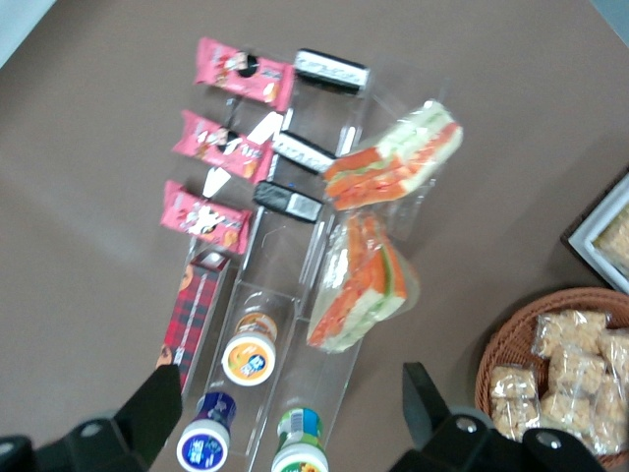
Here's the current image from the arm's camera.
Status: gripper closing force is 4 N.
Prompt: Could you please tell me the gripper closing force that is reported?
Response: The reported gripper closing force is 4 N.

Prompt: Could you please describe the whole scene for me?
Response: A clear plastic organizer sits on a grey-brown surface, holding pink packets, dark packages, a plaid box, capped bottles and wrapped sandwiches. To the right, a woven basket holds clear-wrapped, light tan food pieces, with part of another container at the edge. Two black gripper fingers are visible along the bottom of the picture.

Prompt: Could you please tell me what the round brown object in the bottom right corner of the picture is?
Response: A woven basket.

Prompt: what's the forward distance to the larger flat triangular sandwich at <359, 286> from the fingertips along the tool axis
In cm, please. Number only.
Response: 16.0

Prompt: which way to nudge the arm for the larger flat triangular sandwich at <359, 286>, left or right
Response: right

